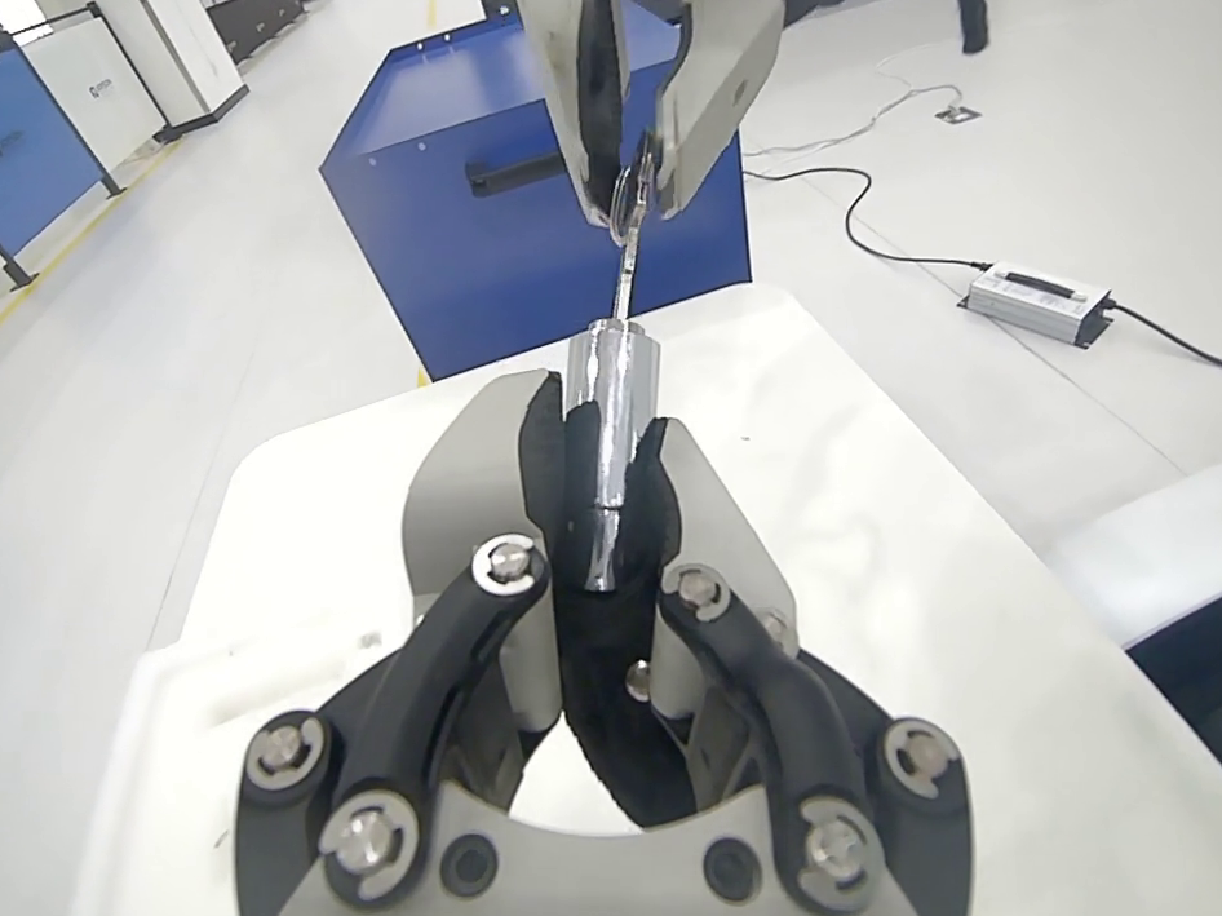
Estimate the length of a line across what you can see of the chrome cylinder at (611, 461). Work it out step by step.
True size: about 5.4 cm
Endpoints: (610, 590), (614, 320)
Apparent size = sqrt((614 - 610)^2 + (590 - 320)^2) = 270 px
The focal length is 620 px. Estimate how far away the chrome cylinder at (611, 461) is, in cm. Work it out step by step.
Depth = focal length * true size / apparent size = 620 * 5.4 / 270 = 12.4 cm
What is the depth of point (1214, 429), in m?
1.08
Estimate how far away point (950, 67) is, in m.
2.56
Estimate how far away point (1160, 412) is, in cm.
113.6
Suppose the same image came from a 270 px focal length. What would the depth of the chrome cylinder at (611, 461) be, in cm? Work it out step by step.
Depth = focal length * true size / apparent size = 270 * 5.4 / 270 = 5.4 cm
